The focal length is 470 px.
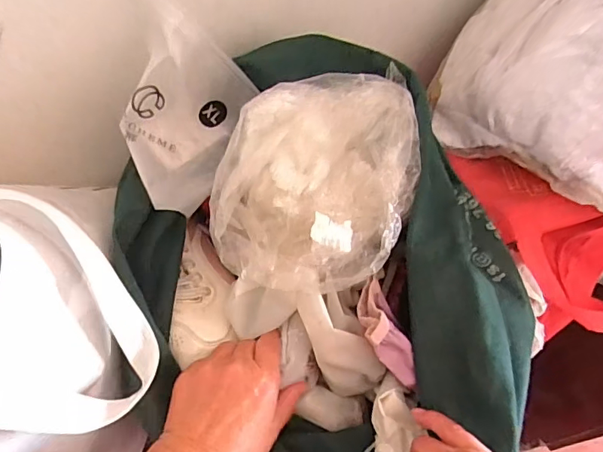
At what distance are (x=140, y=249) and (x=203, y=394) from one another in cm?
14.2

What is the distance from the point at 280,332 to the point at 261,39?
0.34m

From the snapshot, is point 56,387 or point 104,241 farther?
point 104,241

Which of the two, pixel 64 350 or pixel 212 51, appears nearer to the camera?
pixel 64 350

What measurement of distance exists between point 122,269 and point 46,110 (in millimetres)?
225

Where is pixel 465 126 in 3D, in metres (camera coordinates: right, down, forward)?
(0.195, -0.119, 0.564)

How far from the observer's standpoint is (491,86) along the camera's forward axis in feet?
1.72

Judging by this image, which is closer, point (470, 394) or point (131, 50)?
point (470, 394)

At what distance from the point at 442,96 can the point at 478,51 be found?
0.07 m

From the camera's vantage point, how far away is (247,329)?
0.39m

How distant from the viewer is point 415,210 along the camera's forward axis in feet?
1.20

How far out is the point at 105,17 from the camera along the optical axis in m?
0.43

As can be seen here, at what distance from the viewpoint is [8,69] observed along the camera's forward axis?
0.43 m

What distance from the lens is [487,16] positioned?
0.57 metres

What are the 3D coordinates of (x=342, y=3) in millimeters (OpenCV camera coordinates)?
(48, -258, 548)

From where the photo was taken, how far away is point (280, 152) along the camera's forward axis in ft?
1.20

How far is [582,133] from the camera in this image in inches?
18.40

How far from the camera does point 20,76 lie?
17.47 inches

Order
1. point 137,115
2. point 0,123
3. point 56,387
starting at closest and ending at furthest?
point 56,387
point 137,115
point 0,123

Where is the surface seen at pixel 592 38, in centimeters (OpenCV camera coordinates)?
(29.9, -19.3, 48.5)

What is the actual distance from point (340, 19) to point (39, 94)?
0.34m

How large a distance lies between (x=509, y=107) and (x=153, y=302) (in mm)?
414

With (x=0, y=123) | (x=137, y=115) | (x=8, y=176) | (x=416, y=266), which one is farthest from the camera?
(x=8, y=176)
